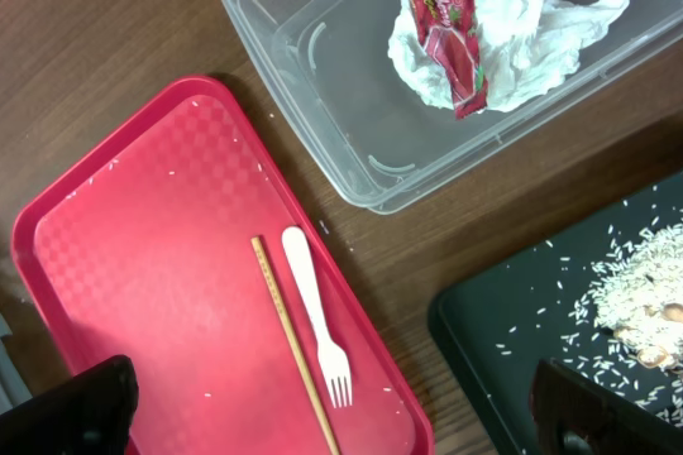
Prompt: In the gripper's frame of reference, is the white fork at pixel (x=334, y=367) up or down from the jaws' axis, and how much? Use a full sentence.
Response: In the tool frame, the vertical correction needed to align with the white fork at pixel (x=334, y=367) is 18.9 cm down.

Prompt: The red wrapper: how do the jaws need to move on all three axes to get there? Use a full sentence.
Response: Relative to the jaws and in their own frame, the red wrapper is 8.8 cm to the right, 7.7 cm up and 25.3 cm forward.

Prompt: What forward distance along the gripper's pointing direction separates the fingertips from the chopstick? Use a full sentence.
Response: Moving straight along its axis, the tool tip reaches the level of the chopstick after 26.2 cm.

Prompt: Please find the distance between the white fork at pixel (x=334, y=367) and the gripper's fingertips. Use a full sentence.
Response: The white fork sits 27.7 cm from the gripper's fingertips.

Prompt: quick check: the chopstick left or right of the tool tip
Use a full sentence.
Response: The chopstick lies to the gripper's left.

